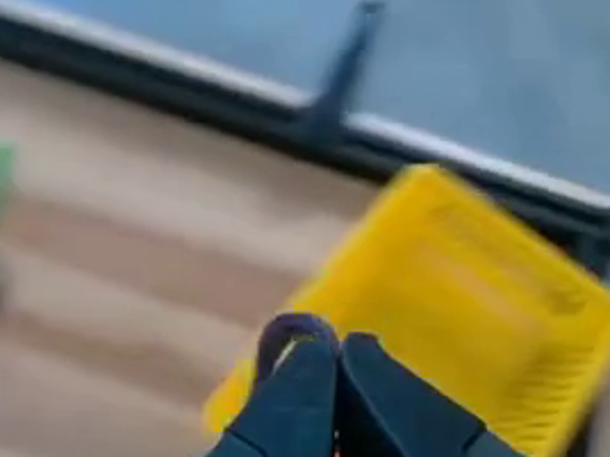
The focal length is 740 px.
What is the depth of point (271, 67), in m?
1.518
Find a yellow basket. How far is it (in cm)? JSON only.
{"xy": [492, 317], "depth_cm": 35.2}
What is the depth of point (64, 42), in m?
0.393
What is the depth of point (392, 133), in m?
0.384
